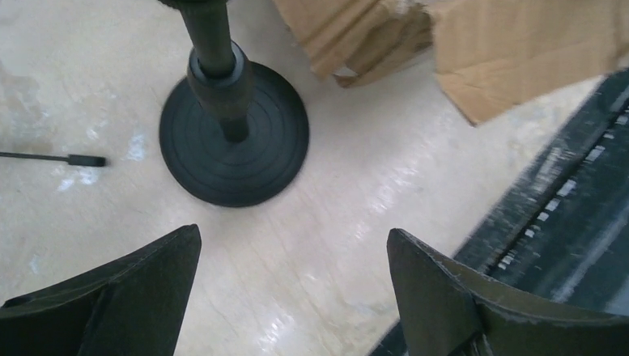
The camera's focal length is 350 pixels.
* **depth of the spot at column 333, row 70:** 7.1 inches
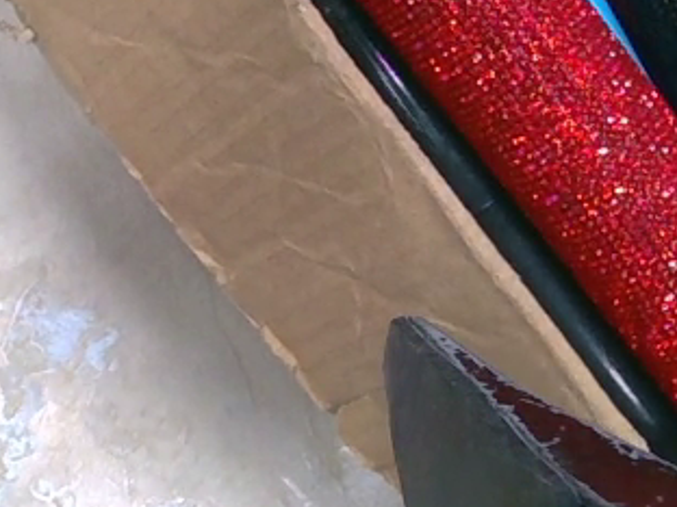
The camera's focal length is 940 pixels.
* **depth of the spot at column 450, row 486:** 4.5 inches
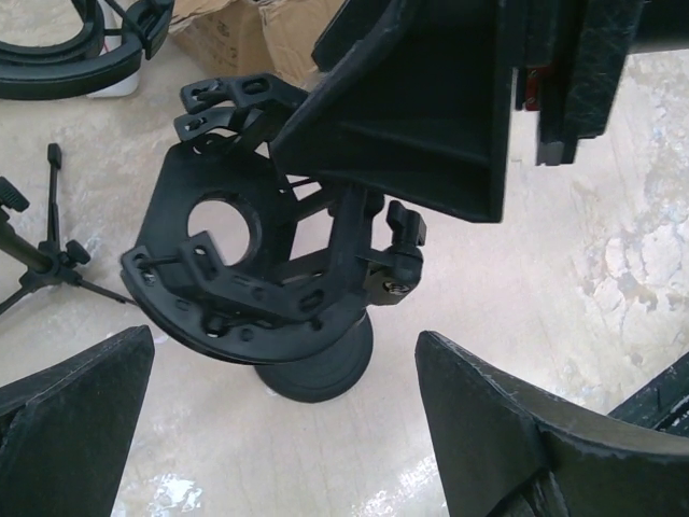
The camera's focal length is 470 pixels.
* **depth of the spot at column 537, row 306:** 18.5 inches
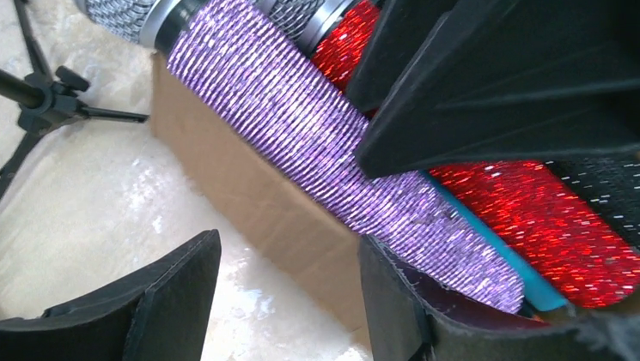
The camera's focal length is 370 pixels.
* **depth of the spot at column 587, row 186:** 7.2 inches
